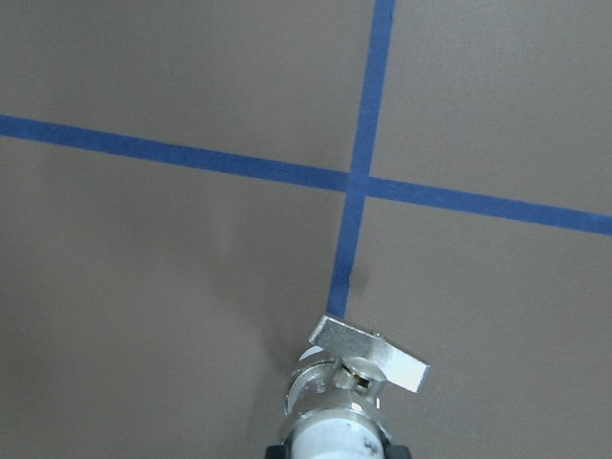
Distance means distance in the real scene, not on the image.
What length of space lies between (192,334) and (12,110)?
0.14 meters

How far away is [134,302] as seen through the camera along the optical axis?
0.746 feet

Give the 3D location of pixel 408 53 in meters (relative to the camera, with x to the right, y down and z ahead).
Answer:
(0.050, -0.087, 0.217)

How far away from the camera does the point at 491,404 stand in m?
0.23

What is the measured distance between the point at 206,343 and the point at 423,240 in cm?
12.4

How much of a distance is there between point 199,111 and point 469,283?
0.531 ft

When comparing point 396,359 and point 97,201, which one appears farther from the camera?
point 97,201

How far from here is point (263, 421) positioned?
0.23m

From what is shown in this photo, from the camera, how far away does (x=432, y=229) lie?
8.88 inches

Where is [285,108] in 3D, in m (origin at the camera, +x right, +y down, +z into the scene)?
(-0.010, -0.060, 0.219)

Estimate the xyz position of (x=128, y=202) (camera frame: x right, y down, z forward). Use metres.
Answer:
(-0.089, -0.015, 0.222)

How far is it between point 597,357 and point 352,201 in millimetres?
154

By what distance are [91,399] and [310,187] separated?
0.523 ft

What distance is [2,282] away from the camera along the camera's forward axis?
0.23 m

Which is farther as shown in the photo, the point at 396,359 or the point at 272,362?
the point at 272,362

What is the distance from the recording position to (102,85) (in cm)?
21.7

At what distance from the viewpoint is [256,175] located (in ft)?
0.73

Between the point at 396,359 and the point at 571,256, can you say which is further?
the point at 571,256

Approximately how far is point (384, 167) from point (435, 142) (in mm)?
28

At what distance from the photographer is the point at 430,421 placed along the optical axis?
0.24 m

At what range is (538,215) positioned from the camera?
226 mm
